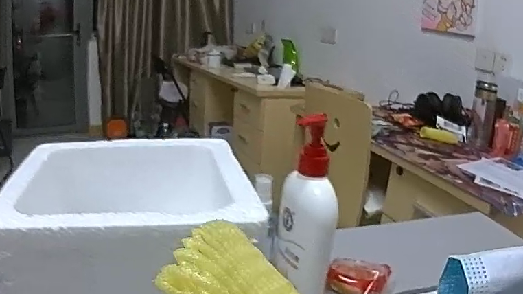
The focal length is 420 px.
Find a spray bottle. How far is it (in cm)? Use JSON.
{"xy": [310, 203], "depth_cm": 35.6}
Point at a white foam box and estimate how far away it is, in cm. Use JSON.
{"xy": [77, 238], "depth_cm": 23.0}
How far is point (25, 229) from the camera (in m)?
0.222
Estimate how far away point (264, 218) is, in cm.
24.7
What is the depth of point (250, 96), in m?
1.941
